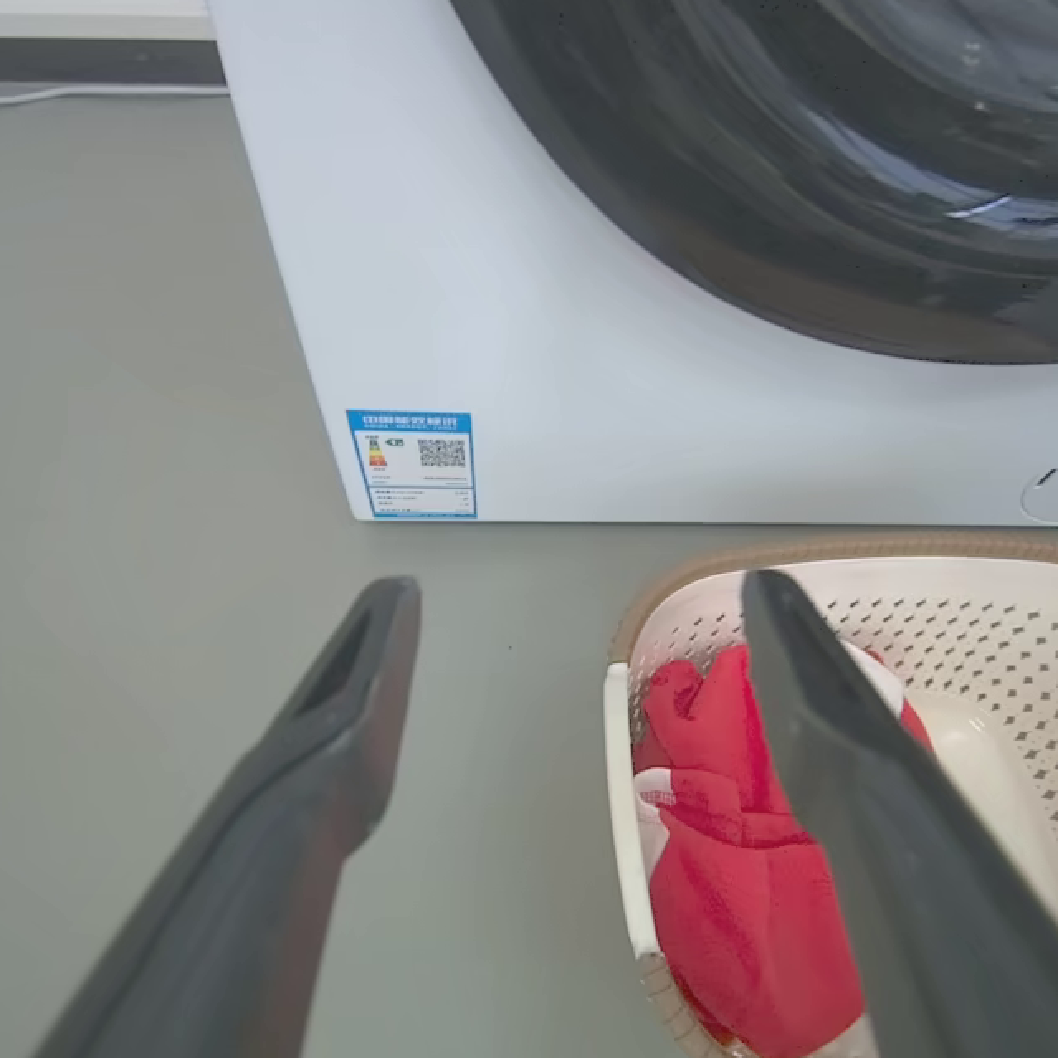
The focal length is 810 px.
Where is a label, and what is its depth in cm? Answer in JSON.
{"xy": [409, 440], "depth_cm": 45.3}
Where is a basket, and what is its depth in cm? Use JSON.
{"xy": [1012, 622], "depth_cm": 42.7}
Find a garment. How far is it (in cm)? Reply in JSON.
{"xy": [739, 883], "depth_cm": 32.9}
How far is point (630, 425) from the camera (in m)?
0.444
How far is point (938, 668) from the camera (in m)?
0.458
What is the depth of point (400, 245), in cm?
33.9
